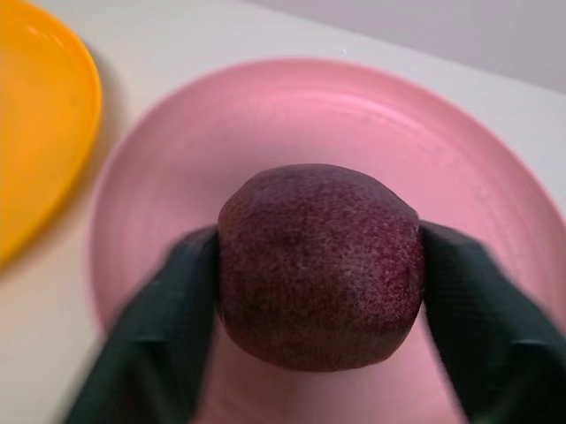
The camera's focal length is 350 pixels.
In camera coordinates, the pink plate seen at (266, 132) has a depth of 18 cm.
In the real scene, the spot at (207, 314) and the spot at (137, 109) are separated by 15 cm, point to point.
Relative to the camera, the purple fruit seen at (319, 263) sits at a depth of 8 cm.
